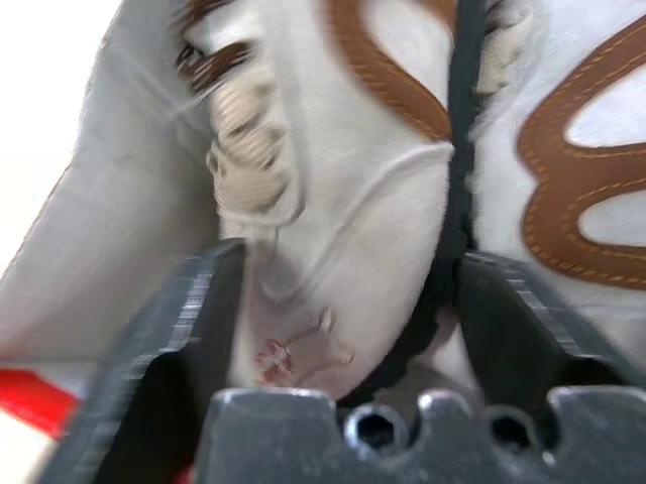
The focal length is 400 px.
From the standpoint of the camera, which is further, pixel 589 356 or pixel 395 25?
pixel 395 25

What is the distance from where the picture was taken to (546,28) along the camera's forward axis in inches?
3.75

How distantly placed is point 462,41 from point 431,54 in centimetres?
1.1

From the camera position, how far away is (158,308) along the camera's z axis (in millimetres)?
68

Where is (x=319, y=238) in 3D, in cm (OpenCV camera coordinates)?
(0.0, -0.1, 9.6)

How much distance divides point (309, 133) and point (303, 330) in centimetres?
4.9

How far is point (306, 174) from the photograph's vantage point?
91mm

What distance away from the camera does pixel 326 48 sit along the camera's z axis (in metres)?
0.086

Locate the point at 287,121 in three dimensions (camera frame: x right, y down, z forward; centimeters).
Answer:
(-0.7, -2.7, 9.0)

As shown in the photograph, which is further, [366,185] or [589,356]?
[366,185]

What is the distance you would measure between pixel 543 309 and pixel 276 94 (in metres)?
0.070

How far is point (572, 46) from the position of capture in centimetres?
9.3

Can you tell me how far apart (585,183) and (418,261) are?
0.041 meters

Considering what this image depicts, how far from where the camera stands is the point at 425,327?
0.327ft

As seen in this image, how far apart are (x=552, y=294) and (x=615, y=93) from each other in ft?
0.167

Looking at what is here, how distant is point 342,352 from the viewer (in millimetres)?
101

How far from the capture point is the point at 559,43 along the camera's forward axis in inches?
3.70

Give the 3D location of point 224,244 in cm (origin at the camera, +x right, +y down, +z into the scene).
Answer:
(-2.3, 0.0, 9.8)

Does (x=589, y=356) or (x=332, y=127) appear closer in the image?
(x=589, y=356)

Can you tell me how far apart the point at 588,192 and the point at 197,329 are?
0.289ft

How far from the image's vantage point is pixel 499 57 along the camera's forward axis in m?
0.098
